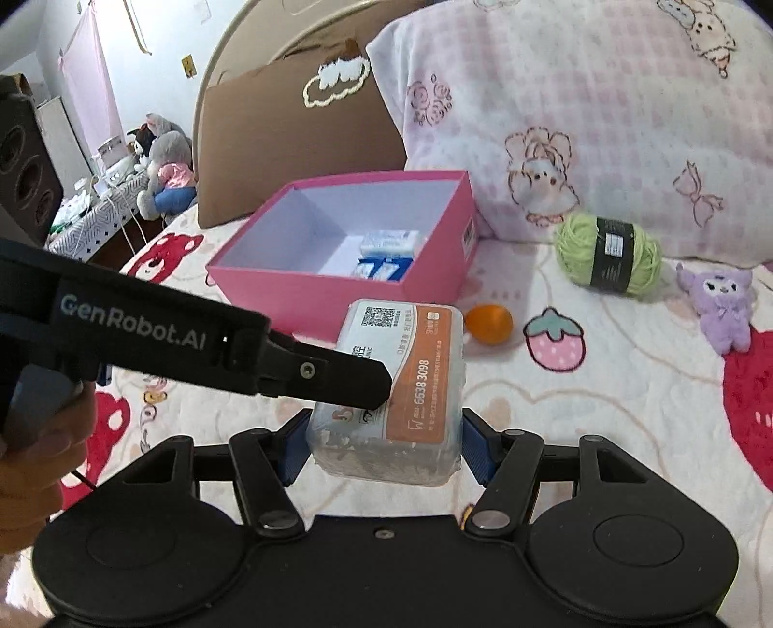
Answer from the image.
Between the pink box at pixel 272,253 and the orange fruit at pixel 489,323, the one closer to the camera is the orange fruit.
The distance from the camera to the brown pillow at pixel 272,129 is 61.3 cm.
The orange label at pixel 420,389 has a width of 1.9 cm.
